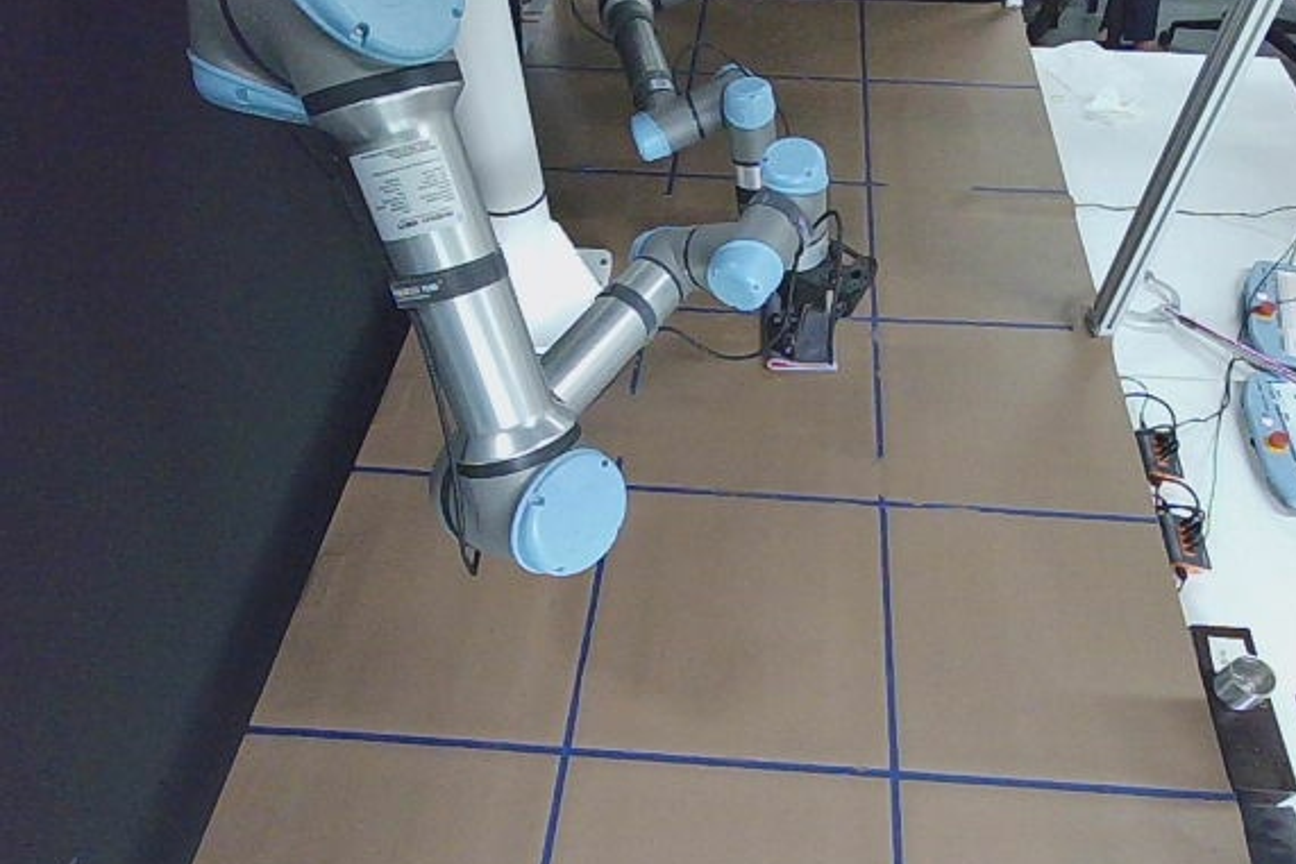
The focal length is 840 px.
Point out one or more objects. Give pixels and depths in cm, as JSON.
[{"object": "metal cup", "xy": [1240, 683], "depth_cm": 107.8}, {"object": "aluminium frame post", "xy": [1176, 178], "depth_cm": 118.6}]
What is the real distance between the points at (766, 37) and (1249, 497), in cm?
152.7
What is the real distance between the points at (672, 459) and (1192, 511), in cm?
80.3
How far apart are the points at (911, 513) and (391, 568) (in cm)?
74.4
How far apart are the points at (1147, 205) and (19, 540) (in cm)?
144.2
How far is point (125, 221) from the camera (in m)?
0.865
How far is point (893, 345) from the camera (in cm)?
142.7
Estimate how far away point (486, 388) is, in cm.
69.1
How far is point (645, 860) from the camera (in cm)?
95.0
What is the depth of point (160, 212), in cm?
91.3
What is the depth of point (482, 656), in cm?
109.3
